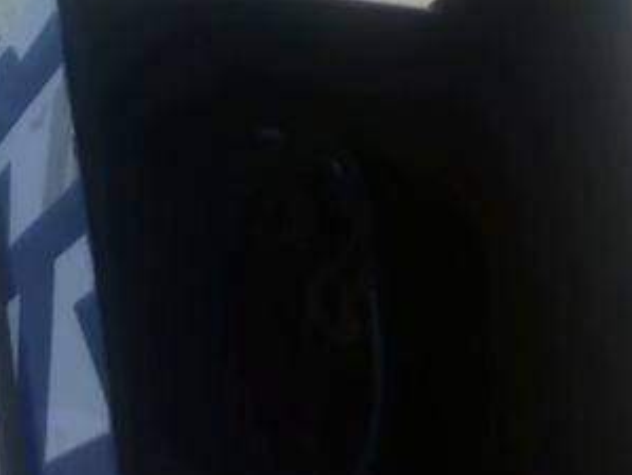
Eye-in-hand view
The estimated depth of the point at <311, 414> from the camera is 0.188 meters.
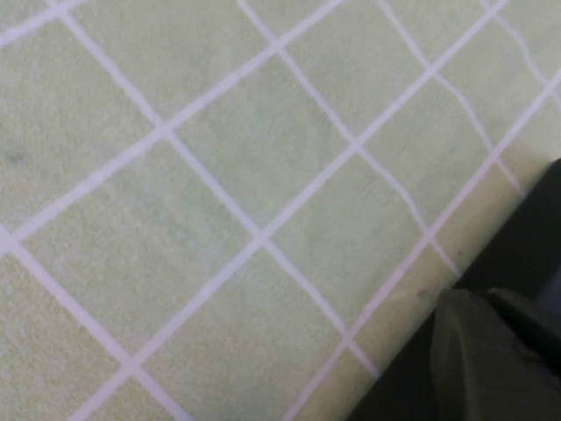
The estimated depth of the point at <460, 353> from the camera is 0.081 meters.
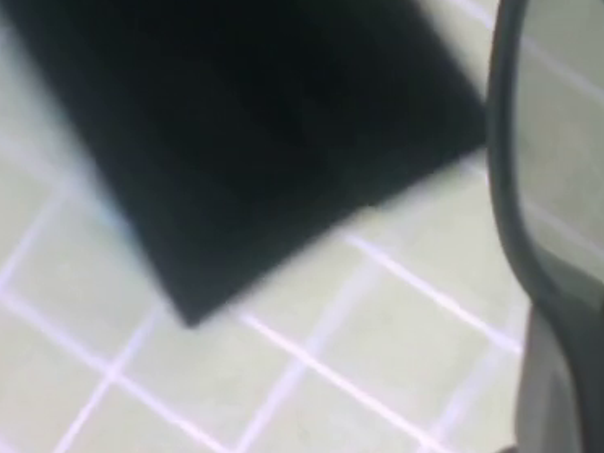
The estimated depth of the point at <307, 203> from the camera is 0.310 meters.
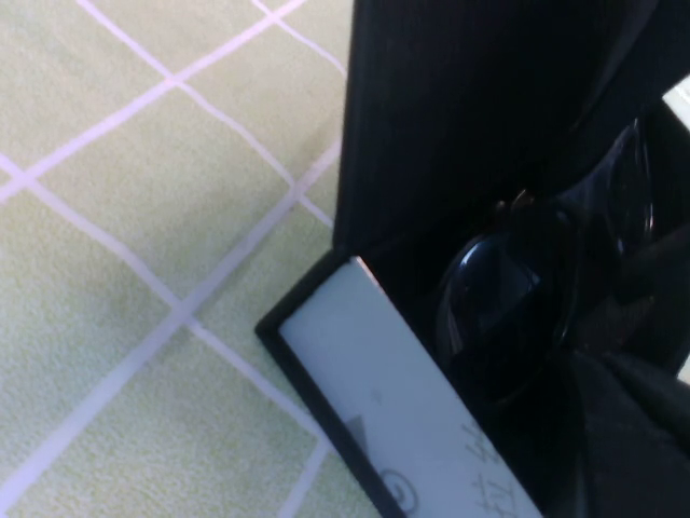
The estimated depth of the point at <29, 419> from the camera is 0.108 meters.
